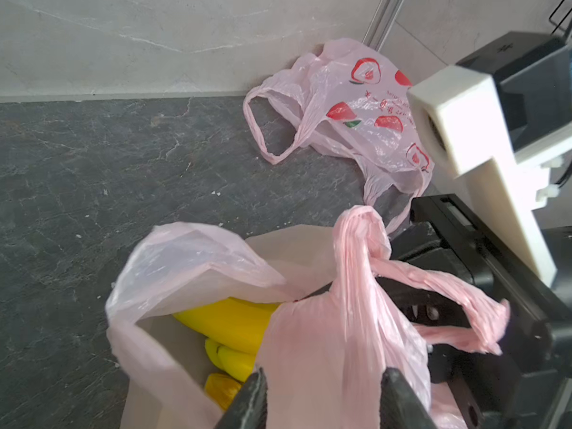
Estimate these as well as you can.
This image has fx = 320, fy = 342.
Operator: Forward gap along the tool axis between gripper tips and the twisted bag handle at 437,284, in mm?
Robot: The twisted bag handle at 437,284 is 33 mm ahead.
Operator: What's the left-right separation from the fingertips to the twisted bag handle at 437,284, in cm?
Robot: From here, 4.2 cm to the right.
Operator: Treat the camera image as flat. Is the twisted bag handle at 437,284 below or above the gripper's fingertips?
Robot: The twisted bag handle at 437,284 appears above the gripper's fingertips in the camera image.
